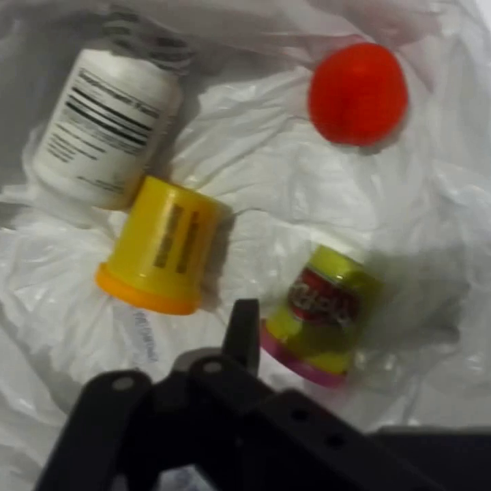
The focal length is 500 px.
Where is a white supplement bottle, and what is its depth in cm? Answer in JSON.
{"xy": [121, 97], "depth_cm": 20.9}
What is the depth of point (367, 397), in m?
0.23
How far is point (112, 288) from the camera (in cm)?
22.4
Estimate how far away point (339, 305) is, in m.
0.23
